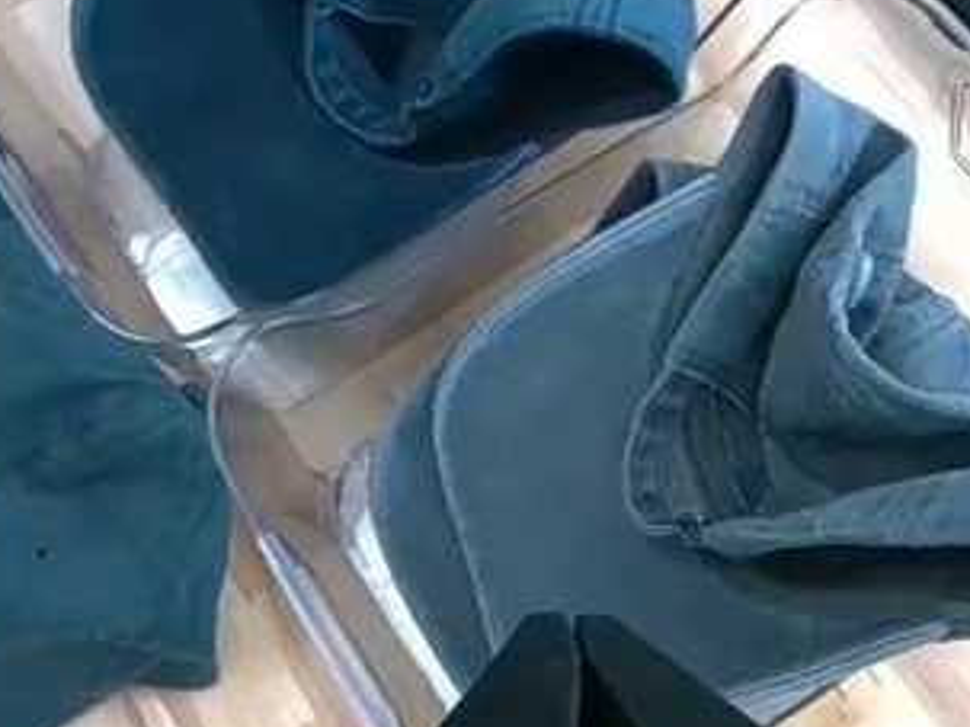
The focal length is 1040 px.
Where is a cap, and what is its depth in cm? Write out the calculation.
Location: (513, 533)
Opposite edges: (432, 638), (957, 314)
Apparent size = sqrt((957 - 432)^2 + (638 - 314)^2) = 617 px
True size: about 20.9 cm
Distance from the camera = focal length * true size / apparent size = 1040 * 20.9 / 617 = 35.2 cm
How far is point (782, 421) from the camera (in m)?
0.321
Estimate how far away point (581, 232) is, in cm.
41.5
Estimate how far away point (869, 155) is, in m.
0.323
